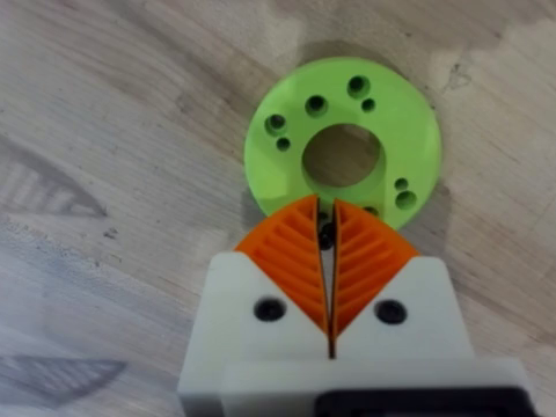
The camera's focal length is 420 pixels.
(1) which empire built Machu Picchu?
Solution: The Inca Empire built Machu Picchu in the 15th century.
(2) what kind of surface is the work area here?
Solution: It's a pale wooden surface with visible grain and some dark smudges.
(3) Pixel (438, 214) is how far from the camera, in inches? Leave out the unit.
Solution: 8.6
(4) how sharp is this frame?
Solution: Slightly soft and blurry
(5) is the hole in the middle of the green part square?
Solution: No, the hole in the middle of the green part is round.
